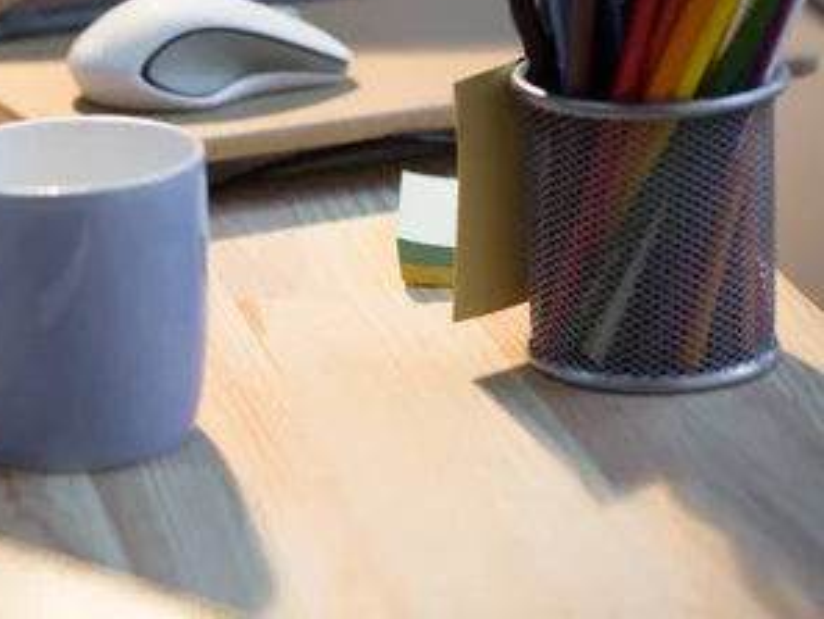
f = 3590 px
> check: width of the metal mesh pencil cup < 20cm?
yes
> From where the camera stands, is the metal mesh pencil cup or the computer mouse at <198, 51> closer?
Of the metal mesh pencil cup and the computer mouse at <198, 51>, the lower depth value goes to the metal mesh pencil cup.
